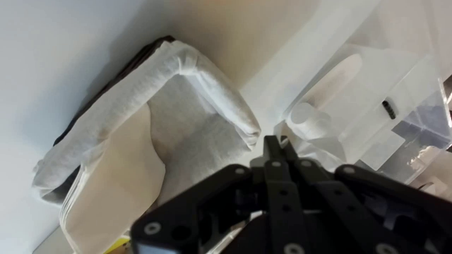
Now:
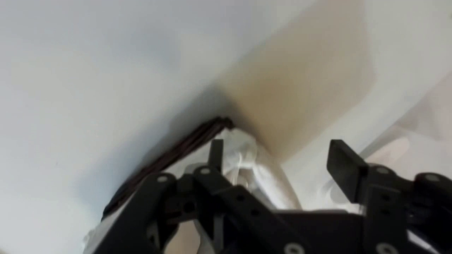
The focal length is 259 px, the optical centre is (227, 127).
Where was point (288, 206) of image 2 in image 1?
[241, 117]
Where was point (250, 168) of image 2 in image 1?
[193, 74]
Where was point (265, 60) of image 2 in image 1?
out of view
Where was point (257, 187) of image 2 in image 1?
[215, 113]
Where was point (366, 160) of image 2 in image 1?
[321, 81]
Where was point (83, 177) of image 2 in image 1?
[26, 116]
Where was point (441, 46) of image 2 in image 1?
out of view
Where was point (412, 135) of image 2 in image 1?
[364, 53]
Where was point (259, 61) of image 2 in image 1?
out of view
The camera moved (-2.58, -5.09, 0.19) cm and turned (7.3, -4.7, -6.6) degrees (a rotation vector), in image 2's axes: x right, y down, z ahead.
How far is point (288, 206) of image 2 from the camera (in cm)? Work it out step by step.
Same point in image 1: (241, 117)
Lens distortion: small
With the camera's turn undone = (241, 117) rotated by (-7.3, 4.7, 6.6) degrees = (262, 153)
Disparity in y = 153 - 206 = -53 px
Pixels from centre = 153 - 127 = 26 px
Depth = (focal length * move down - pixels from centre * move ahead) / disparity = (259 * (-5.09) - 26 * 0.19) / (-53) = (-1318.31 - 4.94) / (-53) = -1323.25 / (-53) = 25.0 cm
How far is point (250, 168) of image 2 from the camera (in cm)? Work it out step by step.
Same point in image 1: (193, 74)
Lens distortion: small
With the camera's turn undone = (193, 74) rotated by (-7.3, 4.7, 6.6) degrees = (219, 106)
Disparity in y = 106 - 168 = -62 px
Pixels from centre = 106 - 127 = -21 px
Depth = (focal length * move down - pixels from centre * move ahead) / disparity = (259 * (-5.09) - (-21) * 0.19) / (-62) = (-1318.31 - (-3.99)) / (-62) = -1314.32 / (-62) = 21.2 cm
